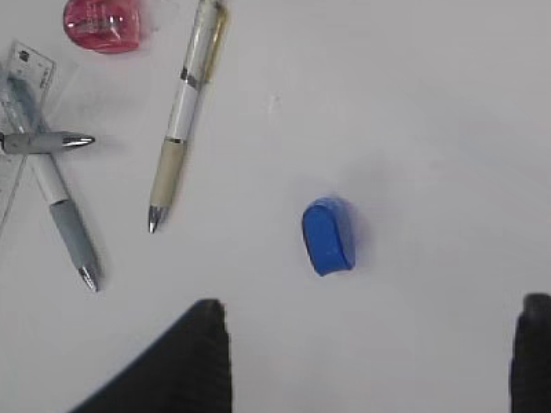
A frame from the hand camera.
Q1. What's the span of the blue sharpener along its longest direction, in centimetres? Digits only.
A1. 3.7

Q2. Estimate how far from the lens the blue sharpener is. (in centimetres) Digits only.
A2. 33.9

Q3. How far is the cream-barrelled pen from me, looking through this camera, in centimetres? Digits only.
A3. 37.6

